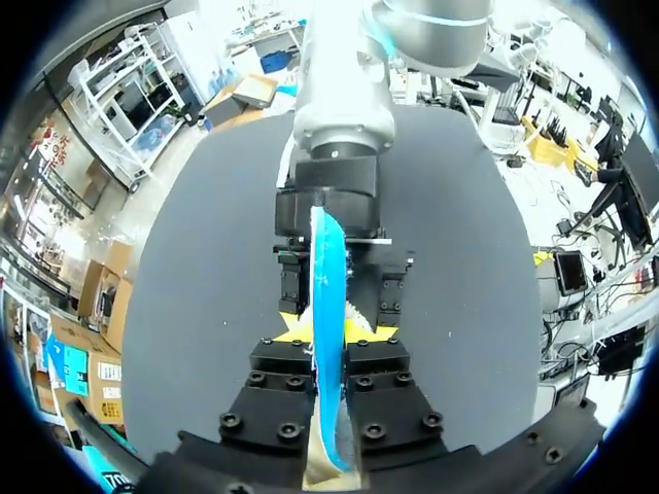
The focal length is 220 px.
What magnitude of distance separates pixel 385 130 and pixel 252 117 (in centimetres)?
102.9

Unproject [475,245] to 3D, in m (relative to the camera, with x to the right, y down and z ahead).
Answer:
(0.181, 0.005, 0.232)

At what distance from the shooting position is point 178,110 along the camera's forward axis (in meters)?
2.189

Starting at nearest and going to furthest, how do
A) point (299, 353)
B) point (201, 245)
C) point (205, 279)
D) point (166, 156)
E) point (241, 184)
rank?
point (299, 353) → point (205, 279) → point (201, 245) → point (241, 184) → point (166, 156)

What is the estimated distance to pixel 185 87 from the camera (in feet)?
7.074

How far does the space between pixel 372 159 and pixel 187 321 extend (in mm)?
309

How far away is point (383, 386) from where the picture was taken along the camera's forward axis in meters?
0.064

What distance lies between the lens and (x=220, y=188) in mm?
357

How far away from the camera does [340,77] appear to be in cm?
14.5

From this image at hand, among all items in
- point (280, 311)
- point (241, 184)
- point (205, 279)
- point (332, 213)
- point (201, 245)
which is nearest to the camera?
point (332, 213)

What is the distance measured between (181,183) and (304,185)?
0.408m

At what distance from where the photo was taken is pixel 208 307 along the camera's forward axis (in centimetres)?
25.2

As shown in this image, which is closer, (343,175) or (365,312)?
(343,175)

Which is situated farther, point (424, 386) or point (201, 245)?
point (201, 245)

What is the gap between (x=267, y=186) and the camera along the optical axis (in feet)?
1.094

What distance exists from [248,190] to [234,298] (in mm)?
180

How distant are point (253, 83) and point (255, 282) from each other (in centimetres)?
127.8

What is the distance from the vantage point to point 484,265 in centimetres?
21.8

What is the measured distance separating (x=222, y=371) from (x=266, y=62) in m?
4.177

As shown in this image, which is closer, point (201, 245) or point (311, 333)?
point (311, 333)

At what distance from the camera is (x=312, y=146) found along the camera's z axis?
17.9 centimetres

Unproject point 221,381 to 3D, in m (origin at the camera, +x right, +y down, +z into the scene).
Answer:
(-0.136, 0.173, 0.203)

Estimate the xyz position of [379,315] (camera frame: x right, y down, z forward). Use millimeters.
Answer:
(43, 66, 183)
